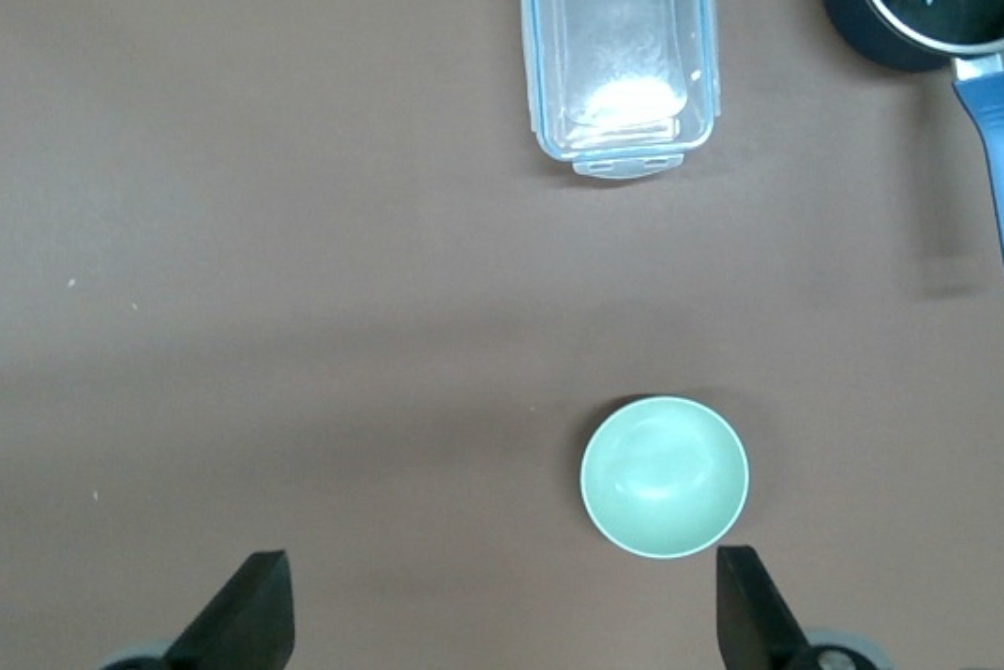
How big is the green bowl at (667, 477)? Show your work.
True size ≈ 13.9 cm
Edge pixels: (580, 477), (749, 477)
Size in the image = 749 - 580 = 169 px
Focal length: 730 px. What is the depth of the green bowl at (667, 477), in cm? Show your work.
Depth = focal length * true size / size in the image = 730 * 13.9 / 169 = 60.0 cm
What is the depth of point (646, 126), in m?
0.555
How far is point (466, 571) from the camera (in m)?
0.650
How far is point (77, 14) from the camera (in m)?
0.611
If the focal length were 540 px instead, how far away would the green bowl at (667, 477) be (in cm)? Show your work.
Depth = focal length * true size / size in the image = 540 * 13.9 / 169 = 44.4 cm
